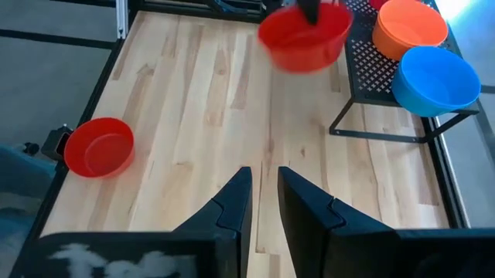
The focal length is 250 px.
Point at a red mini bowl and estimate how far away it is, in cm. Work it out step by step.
Pixel: (98, 151)
Endpoints: (99, 118), (99, 177)
Span in the image = 177 - 118 = 59 px
True span ≈ 11.0 cm
Distance = focal length × true span / span in the image = 250 × 11.0 / 59 = 46.6 cm
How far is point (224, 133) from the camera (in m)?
0.527
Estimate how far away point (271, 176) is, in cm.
49.1
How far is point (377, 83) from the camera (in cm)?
43.7
